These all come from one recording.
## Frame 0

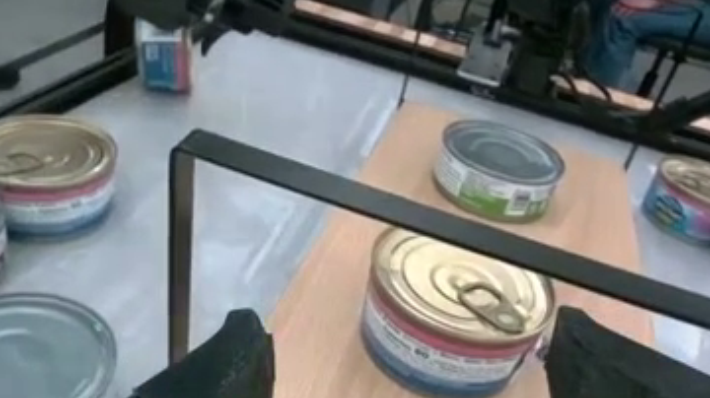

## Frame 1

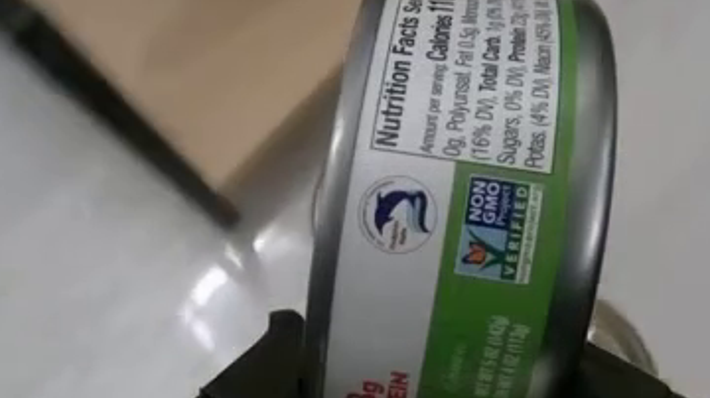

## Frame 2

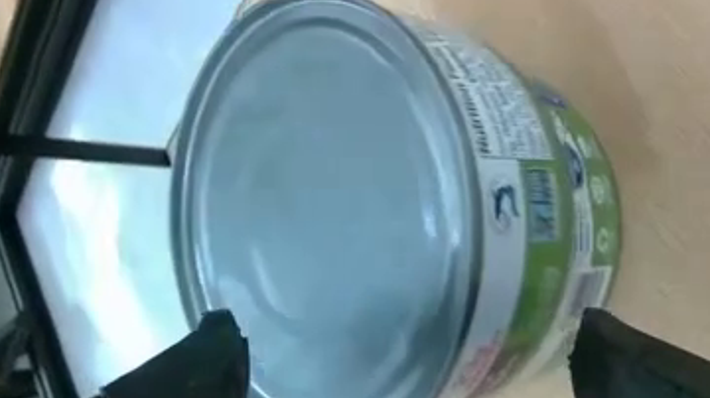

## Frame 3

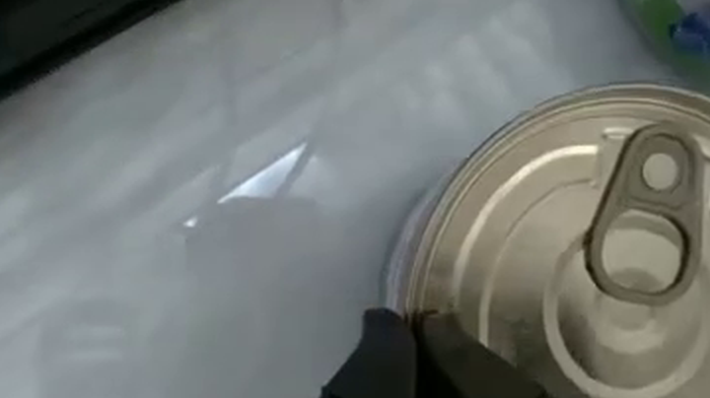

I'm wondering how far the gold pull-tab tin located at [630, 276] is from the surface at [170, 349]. 8.6cm
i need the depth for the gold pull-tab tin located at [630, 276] 11.0cm
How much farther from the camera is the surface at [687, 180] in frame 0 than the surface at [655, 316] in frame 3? 47.6cm
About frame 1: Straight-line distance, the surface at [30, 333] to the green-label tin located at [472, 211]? 27.2cm
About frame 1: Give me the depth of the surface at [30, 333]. 28.6cm
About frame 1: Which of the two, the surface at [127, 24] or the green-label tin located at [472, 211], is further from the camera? The surface at [127, 24]
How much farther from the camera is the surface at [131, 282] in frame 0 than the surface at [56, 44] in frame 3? 26.7cm
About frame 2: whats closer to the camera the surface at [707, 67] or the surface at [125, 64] The surface at [707, 67]
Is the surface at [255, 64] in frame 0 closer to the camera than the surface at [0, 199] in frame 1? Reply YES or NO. NO
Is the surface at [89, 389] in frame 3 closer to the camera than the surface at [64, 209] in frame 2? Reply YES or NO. YES
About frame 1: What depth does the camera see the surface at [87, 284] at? 29.4cm
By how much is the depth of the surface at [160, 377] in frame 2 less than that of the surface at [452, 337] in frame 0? 19.3cm
